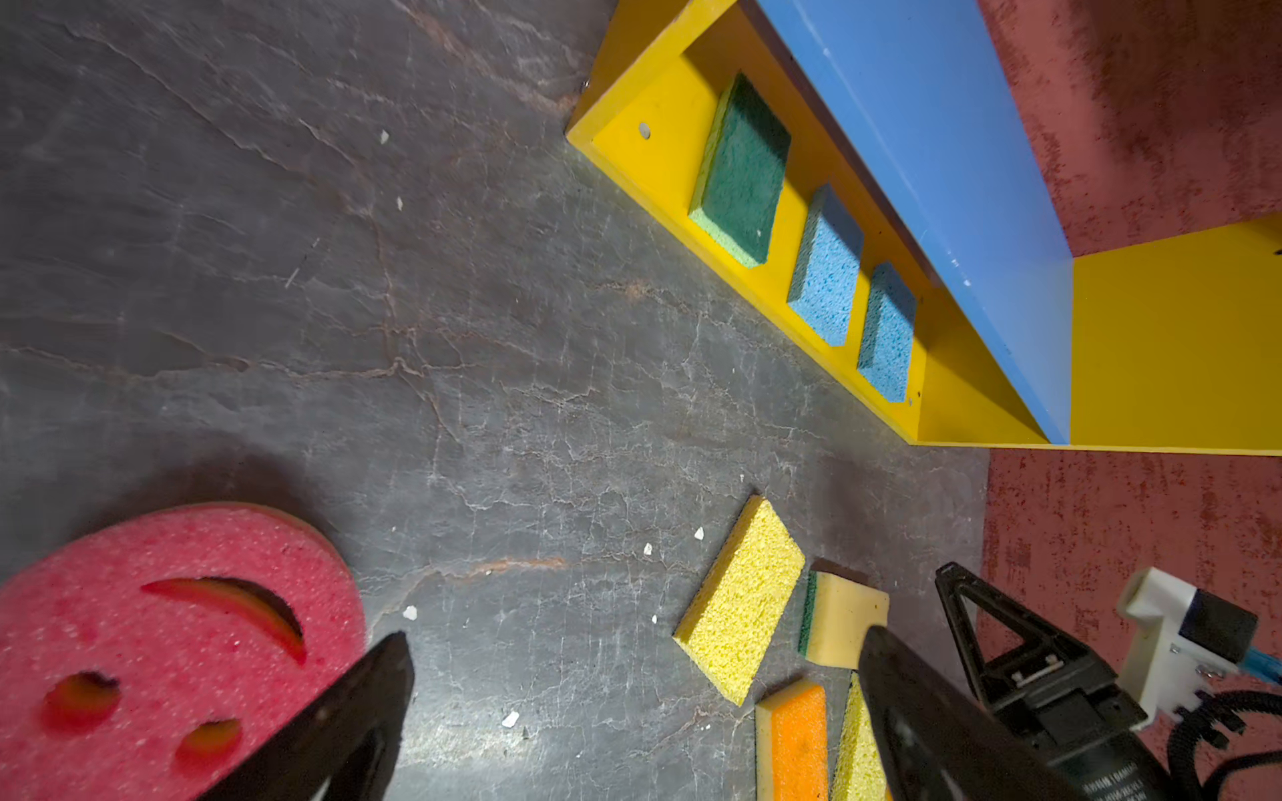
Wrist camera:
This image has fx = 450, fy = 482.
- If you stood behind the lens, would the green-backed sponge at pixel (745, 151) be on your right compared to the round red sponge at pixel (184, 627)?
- Yes
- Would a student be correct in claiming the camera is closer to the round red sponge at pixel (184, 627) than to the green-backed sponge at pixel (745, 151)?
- Yes
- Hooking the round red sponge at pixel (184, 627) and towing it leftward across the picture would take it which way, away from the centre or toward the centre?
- Away from the centre
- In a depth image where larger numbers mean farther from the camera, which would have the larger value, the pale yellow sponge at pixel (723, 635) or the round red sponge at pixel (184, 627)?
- The pale yellow sponge
